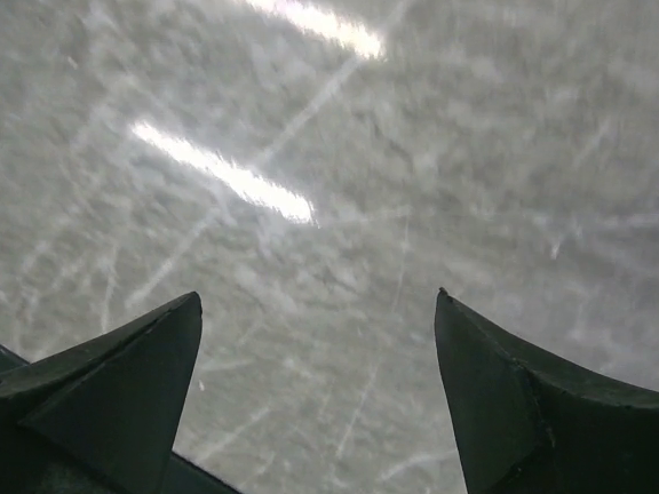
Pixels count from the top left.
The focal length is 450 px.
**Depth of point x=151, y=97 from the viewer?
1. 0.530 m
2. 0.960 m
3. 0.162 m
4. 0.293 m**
4.

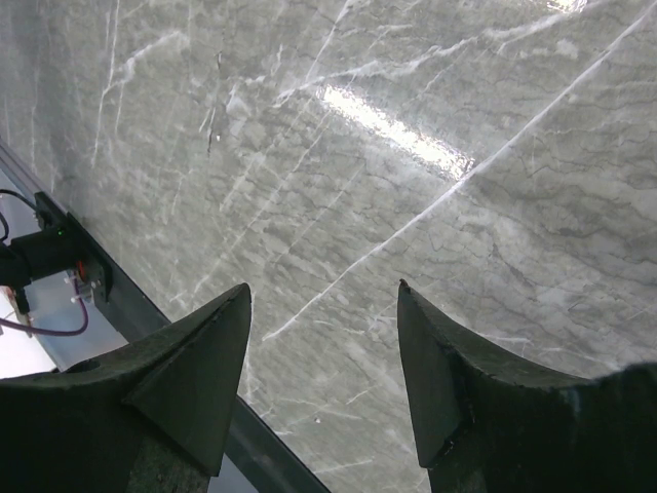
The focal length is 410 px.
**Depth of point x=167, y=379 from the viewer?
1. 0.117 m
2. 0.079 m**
2.

